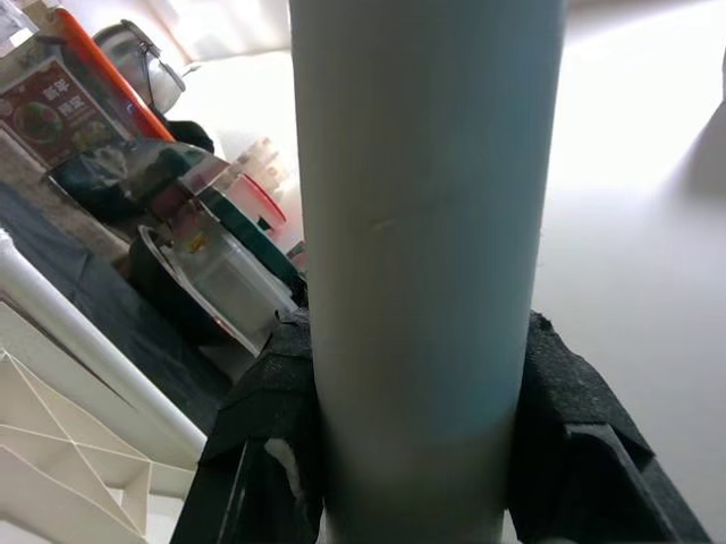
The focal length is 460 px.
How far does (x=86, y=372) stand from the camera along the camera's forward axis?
44.9 centimetres

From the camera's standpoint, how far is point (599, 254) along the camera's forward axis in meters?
0.840

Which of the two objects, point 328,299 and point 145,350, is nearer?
point 328,299

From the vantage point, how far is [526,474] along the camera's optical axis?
0.066 metres

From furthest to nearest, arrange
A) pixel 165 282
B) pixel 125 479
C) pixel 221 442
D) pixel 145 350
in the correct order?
pixel 165 282
pixel 145 350
pixel 125 479
pixel 221 442

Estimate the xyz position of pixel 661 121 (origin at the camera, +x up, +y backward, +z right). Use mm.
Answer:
(311, -954, 613)

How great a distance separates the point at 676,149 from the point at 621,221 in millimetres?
200

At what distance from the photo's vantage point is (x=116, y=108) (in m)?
1.043

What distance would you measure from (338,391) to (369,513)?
21 mm

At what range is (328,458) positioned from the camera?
69 mm

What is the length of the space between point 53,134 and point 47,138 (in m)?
0.017

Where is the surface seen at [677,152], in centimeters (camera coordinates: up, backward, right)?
(23.2, -89.5, 60.5)

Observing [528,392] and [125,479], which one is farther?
[125,479]

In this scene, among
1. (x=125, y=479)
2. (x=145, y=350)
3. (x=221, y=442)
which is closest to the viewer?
(x=221, y=442)

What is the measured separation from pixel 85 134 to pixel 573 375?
1.205 m

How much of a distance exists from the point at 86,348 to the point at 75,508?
0.567ft

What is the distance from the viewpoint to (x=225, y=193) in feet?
4.423

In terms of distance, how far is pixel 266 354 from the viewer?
7.5 cm

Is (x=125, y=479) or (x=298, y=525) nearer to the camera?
(x=298, y=525)

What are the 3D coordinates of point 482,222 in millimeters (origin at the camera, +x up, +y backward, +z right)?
(6, -54, 14)

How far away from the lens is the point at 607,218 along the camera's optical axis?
0.876 metres

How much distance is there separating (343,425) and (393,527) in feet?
0.059

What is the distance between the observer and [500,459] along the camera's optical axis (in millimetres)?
68
